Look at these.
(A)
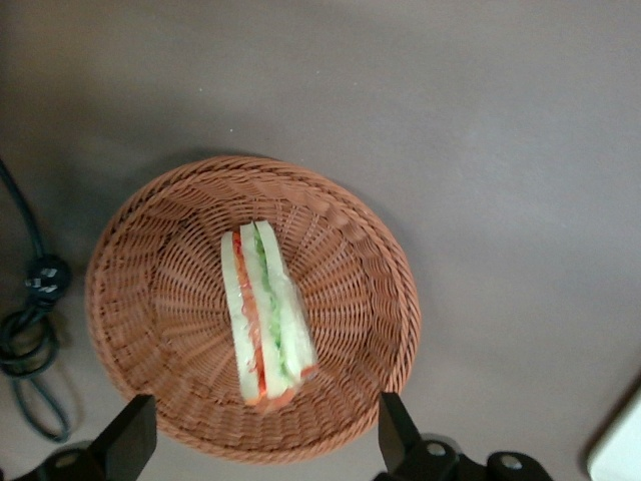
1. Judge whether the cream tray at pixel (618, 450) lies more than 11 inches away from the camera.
Yep
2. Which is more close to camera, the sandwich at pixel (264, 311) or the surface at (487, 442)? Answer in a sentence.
The sandwich at pixel (264, 311) is in front.
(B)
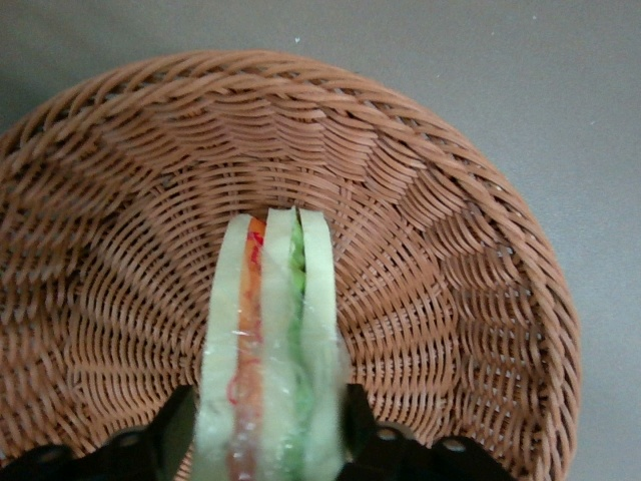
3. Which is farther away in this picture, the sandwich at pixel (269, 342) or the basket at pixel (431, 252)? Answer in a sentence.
It would be the basket.
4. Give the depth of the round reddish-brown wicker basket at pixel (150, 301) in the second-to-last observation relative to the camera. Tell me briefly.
Somewhere near 15.2 inches.
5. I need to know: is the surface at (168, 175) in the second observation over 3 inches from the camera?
Yep
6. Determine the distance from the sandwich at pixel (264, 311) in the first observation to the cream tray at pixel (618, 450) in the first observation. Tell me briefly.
Roughly 16.5 inches.
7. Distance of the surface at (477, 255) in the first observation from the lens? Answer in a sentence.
It's about 14.7 inches away.
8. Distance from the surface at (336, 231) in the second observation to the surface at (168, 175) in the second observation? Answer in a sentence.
I'd say 3.5 inches.
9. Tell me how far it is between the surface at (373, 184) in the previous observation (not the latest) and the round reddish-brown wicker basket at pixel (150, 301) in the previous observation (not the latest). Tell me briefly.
Approximately 9.7 inches.
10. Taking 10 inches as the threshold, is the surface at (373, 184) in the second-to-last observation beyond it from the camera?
Yep
